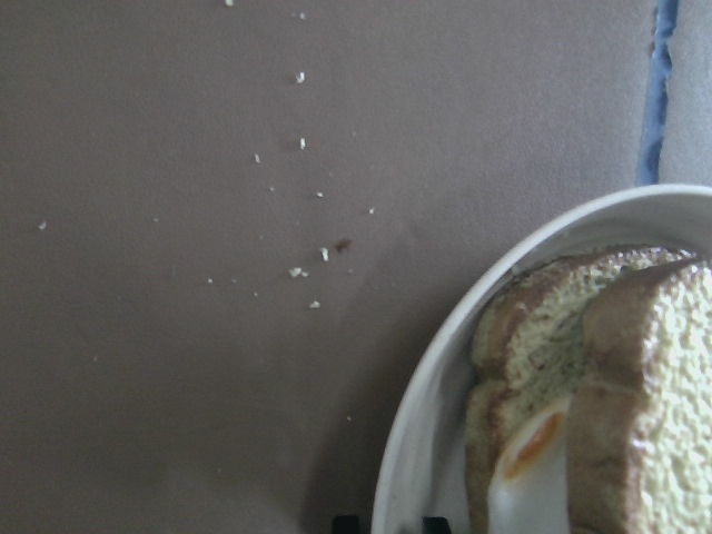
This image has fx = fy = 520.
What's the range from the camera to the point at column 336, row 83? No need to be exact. 16 cm.
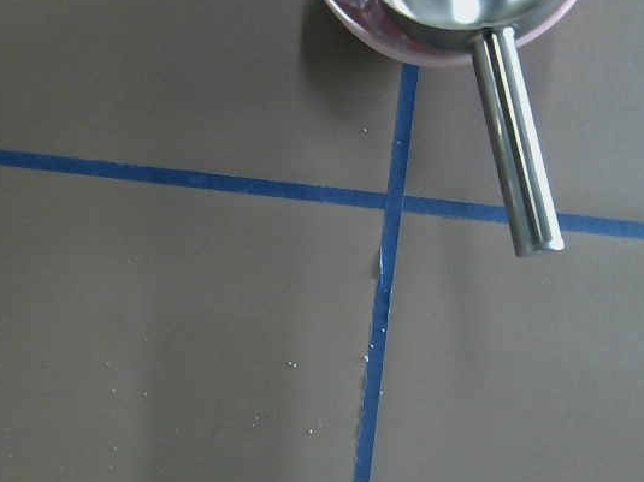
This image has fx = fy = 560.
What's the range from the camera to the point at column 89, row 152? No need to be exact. 34 cm.
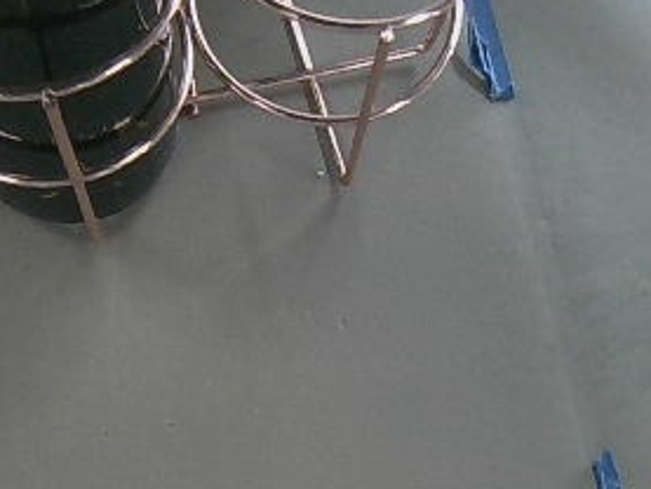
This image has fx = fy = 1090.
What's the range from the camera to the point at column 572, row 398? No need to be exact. 38 cm.
